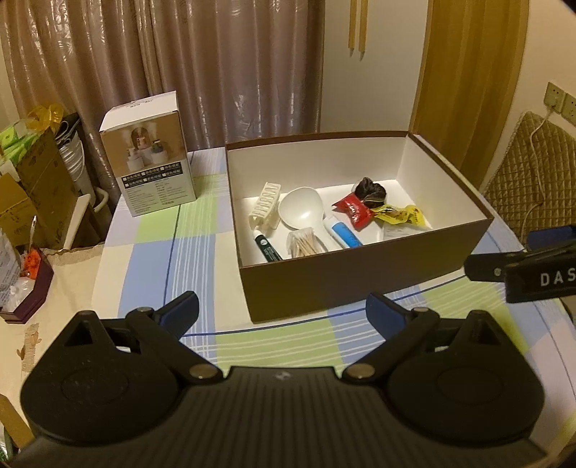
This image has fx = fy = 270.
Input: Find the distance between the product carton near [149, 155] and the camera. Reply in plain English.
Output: 38.9 centimeters.
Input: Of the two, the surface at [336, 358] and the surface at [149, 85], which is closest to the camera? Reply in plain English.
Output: The surface at [336, 358] is nearer the lens.
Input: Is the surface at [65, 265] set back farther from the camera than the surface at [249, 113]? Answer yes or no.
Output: no
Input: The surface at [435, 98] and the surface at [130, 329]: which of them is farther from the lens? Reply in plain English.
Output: The surface at [435, 98] is further away.
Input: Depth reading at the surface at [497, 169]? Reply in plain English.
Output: Depth: 80.7 centimeters.
